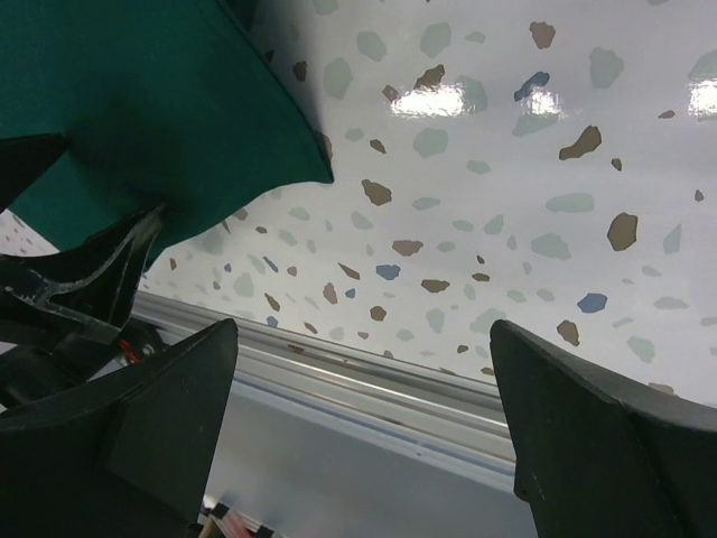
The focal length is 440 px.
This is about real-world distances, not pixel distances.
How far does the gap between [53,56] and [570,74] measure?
0.838ft

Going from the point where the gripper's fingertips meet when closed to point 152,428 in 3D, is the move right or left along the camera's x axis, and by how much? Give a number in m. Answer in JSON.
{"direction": "left", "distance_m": 0.043}

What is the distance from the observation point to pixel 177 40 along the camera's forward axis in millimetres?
204

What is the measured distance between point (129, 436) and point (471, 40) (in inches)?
7.51

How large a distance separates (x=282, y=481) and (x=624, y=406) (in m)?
0.627

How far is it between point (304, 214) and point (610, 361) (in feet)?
0.681

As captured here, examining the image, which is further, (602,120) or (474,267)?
(474,267)

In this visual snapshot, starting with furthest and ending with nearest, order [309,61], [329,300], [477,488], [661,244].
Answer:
[477,488]
[329,300]
[309,61]
[661,244]

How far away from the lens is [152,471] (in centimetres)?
9.1

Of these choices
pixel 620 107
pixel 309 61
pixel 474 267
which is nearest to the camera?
pixel 620 107

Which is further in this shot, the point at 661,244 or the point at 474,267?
the point at 474,267

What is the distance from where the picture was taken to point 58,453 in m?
0.064

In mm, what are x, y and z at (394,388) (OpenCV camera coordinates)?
(23, 93, 367)

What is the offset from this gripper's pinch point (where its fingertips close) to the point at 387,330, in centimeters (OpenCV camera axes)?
(1.6, 2.2, 17.7)

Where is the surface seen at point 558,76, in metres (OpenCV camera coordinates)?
(0.079, -0.083, 0.181)

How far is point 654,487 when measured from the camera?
65 mm

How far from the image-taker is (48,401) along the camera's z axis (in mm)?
82

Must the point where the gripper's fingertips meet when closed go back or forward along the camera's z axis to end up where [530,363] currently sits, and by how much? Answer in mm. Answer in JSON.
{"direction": "back", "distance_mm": 35}

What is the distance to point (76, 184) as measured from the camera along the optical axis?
0.934 ft

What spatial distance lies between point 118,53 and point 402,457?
1.267 ft

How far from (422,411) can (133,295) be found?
9.35 inches

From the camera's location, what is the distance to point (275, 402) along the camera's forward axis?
0.476 metres

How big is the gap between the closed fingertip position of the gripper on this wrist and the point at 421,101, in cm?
12.4

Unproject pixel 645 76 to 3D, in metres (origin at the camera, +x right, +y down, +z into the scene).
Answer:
(0.107, -0.077, 0.168)

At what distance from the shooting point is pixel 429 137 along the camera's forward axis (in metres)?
0.223

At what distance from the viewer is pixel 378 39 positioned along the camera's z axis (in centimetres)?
20.5

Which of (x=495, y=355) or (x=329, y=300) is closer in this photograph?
(x=495, y=355)
